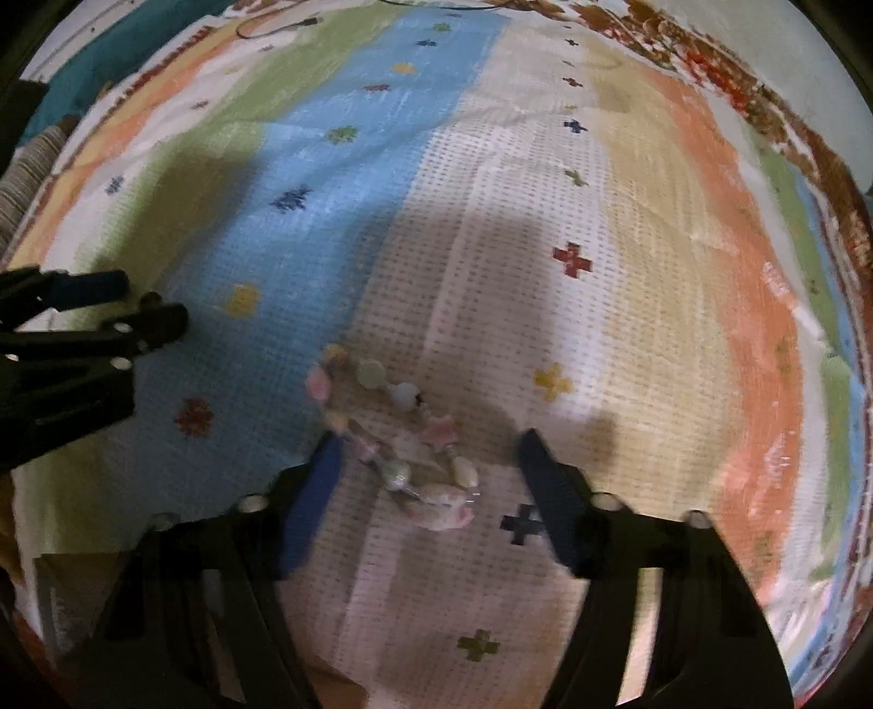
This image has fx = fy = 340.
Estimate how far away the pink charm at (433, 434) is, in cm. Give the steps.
Real span ≈ 1.3 cm
Endpoints: (422, 441), (454, 424)
Span in the image = sqrt((454 - 422)^2 + (441 - 424)^2) = 36 px
Distance = focal length * real span / span in the image = 340 * 1.3 / 36 = 12.3 cm
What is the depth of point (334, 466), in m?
0.105
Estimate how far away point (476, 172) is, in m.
0.154
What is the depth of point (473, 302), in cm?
13.3
